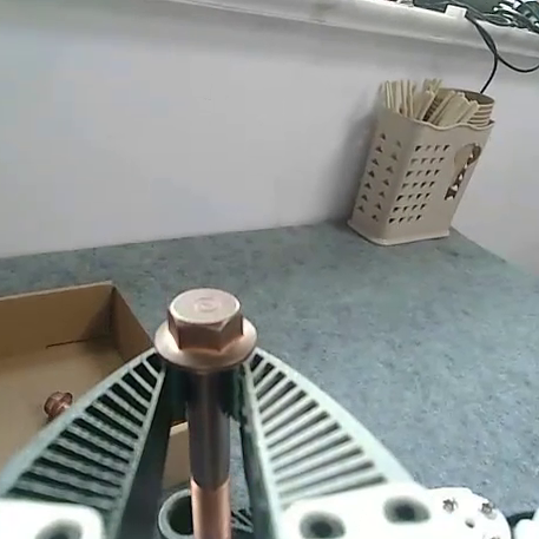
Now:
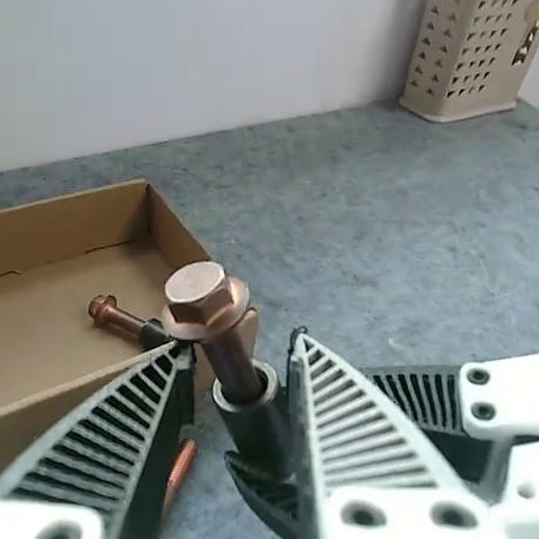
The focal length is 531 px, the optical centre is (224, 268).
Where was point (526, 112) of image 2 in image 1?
[458, 241]
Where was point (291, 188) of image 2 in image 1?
[247, 296]
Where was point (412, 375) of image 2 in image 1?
hidden
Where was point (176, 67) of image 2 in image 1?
[148, 180]
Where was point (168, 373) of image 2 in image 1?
on the gripper
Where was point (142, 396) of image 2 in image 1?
on the gripper
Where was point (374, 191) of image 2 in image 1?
[321, 305]
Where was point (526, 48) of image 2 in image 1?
[457, 186]
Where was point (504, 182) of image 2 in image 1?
[437, 304]
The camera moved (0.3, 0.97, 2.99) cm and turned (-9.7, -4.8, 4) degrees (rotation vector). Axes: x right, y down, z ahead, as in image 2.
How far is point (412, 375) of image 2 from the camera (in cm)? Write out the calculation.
Match in image 1: hidden, so can't triangulate
Estimated depth ≈ 15.7 cm
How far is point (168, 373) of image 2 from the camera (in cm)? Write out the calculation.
Match in image 1: it moves with the camera, so can't triangulate
Estimated depth ≈ 11.7 cm
